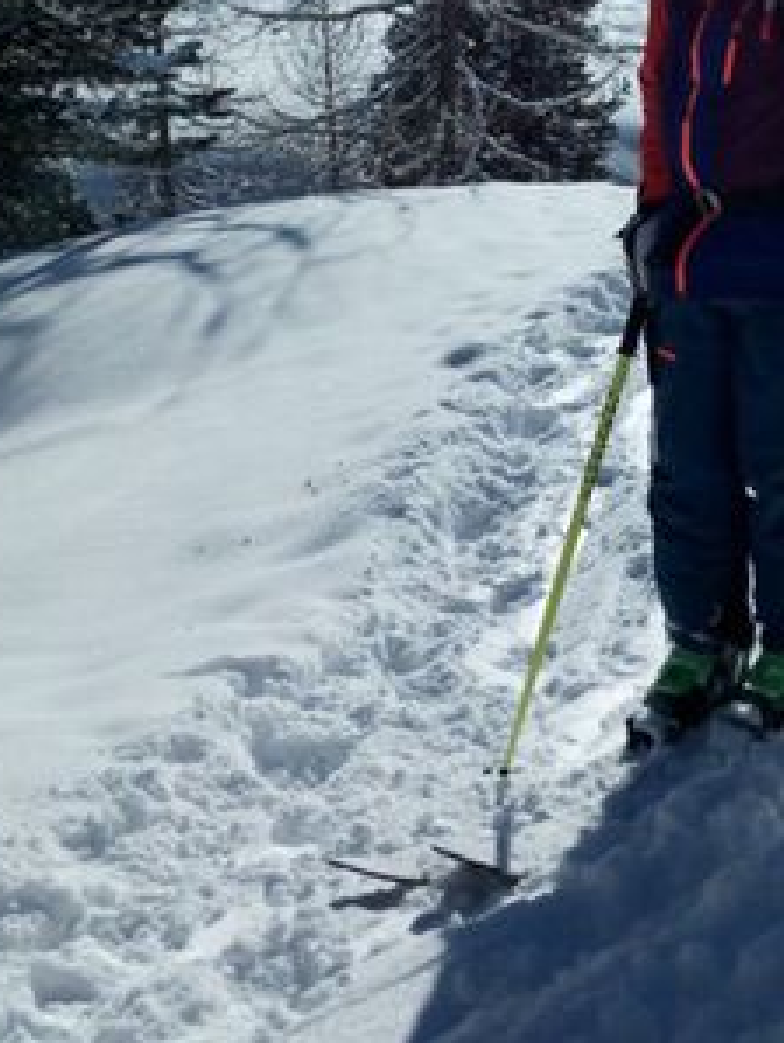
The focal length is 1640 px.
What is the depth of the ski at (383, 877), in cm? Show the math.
Edge pixels: (326, 864), (429, 882)
Physical size ≈ 23.4 cm
Apparent size = √((429 − 326)² + (882 − 864)²) = 105 px
Distance from the camera = focal length × physical size ÷ apparent size = 1640 × 23.4 ÷ 105 = 365.5 cm
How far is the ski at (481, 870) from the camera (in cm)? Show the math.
Edge pixels: (434, 843), (516, 887)
Physical size ≈ 20.5 cm
Apparent size = √((516 − 434)² + (887 − 843)²) = 93 px
Distance from the camera = focal length × physical size ÷ apparent size = 1640 × 20.5 ÷ 93 = 361.5 cm
